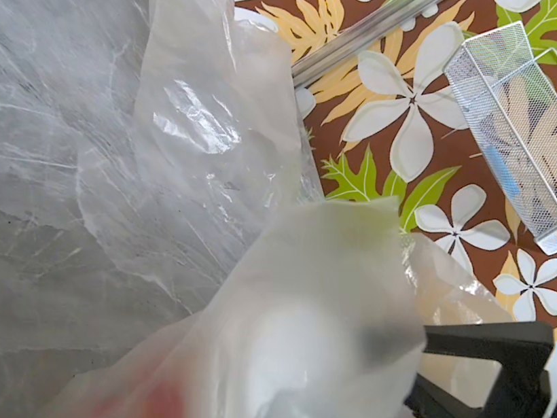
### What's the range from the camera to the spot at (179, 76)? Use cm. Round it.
43 cm.

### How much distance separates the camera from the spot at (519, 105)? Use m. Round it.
0.67 m.

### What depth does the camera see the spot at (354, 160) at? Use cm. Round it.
82 cm.

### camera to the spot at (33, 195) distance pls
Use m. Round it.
0.32 m.

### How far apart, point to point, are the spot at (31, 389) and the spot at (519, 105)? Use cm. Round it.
70 cm.

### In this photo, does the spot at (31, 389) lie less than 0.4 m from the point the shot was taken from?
Yes.

